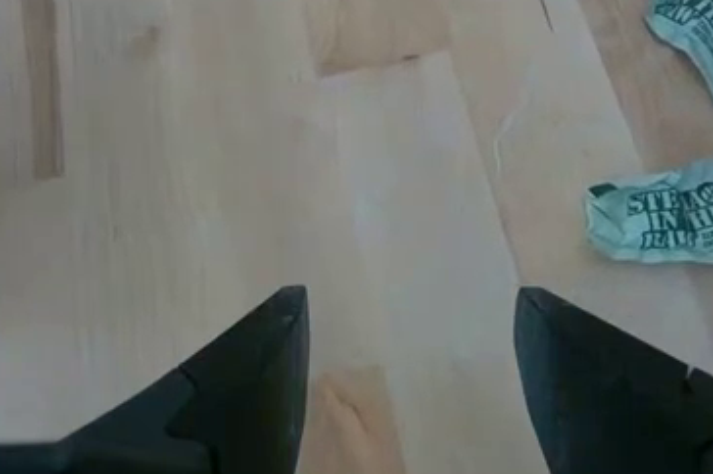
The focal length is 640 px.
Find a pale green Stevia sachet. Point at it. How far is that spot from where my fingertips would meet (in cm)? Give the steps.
Where the fingertips would meet: at (415, 314), depth ≈ 11.0 cm
Pale green Stevia sachet: at (696, 214), depth ≈ 17.8 cm
Ahead = object depth − fingertip depth = 17.8 − 11.0 = 6.8 cm
Right of the fingertips ≈ 8.6 cm
Down from the fingertips ≈ -1.6 cm
Distance = √(ahead² + right² + down²) = √(6.8² + 8.6² + (-1.6)²) = 11.1 cm
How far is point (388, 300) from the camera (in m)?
0.18
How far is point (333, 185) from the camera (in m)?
0.20
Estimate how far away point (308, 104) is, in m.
0.20
